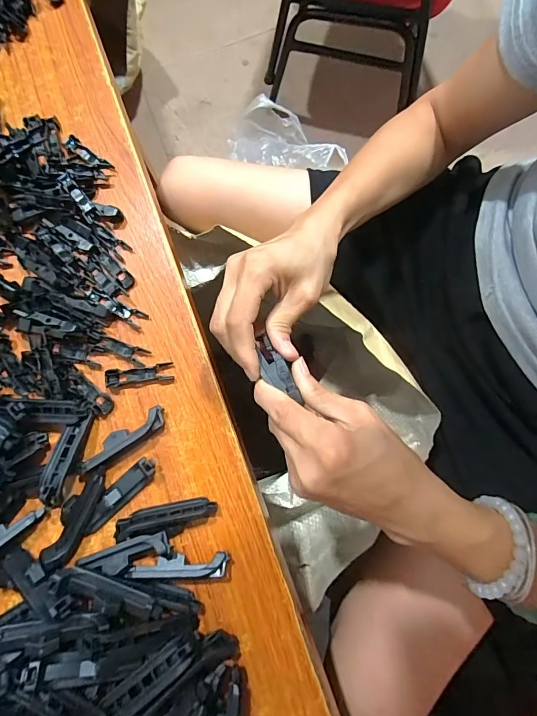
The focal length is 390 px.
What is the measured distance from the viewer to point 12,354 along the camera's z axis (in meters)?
0.319

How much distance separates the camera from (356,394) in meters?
0.529

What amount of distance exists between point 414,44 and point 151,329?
0.823 m

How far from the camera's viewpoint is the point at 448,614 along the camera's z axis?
374mm

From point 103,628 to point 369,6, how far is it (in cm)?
100.2

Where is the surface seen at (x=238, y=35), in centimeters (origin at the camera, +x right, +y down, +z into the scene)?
(-9.2, -94.7, 101.6)

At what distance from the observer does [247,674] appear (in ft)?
0.996

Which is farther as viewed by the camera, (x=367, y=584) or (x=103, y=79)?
(x=367, y=584)

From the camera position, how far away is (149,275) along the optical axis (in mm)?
329

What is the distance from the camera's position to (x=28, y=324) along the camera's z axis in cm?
30.4

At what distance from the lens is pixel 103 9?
87.0 centimetres

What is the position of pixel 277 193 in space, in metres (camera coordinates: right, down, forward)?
(0.009, -0.195, 0.430)

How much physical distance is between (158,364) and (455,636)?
338mm

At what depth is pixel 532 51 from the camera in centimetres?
24.0

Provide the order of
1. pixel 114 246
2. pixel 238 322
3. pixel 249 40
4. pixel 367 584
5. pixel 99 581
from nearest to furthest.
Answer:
pixel 238 322
pixel 99 581
pixel 114 246
pixel 367 584
pixel 249 40

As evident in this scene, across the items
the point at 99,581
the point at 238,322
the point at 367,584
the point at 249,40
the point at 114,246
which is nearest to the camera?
the point at 238,322

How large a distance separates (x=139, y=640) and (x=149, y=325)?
0.217 meters

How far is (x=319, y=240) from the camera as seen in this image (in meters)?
0.269

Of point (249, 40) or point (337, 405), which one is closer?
point (337, 405)

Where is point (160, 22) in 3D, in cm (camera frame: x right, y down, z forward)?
(-32.3, -100.1, 101.8)

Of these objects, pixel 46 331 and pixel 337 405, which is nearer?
pixel 337 405

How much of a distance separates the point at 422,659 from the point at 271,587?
159 mm

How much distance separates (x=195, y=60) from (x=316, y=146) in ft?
1.792
